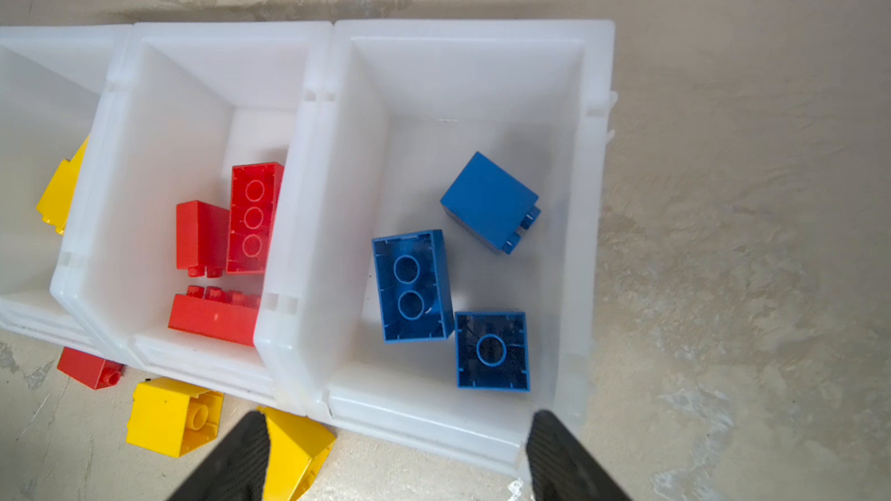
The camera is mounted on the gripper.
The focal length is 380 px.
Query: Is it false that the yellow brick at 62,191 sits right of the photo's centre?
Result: yes
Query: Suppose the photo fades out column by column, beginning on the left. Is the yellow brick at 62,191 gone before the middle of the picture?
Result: yes
